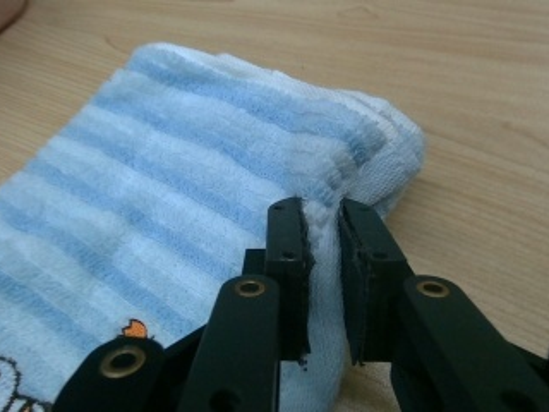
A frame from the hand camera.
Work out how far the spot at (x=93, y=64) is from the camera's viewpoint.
It's about 20 centimeters away.

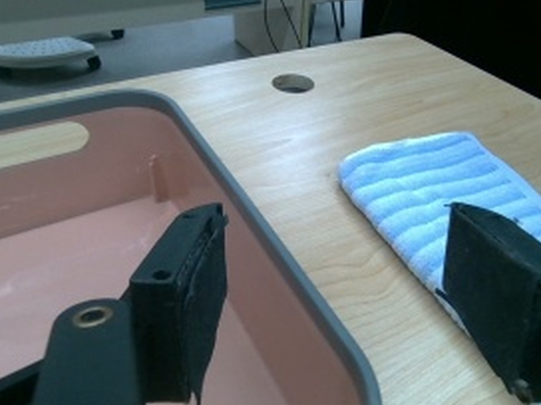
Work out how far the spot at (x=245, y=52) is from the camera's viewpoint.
It's about 196 centimeters away.

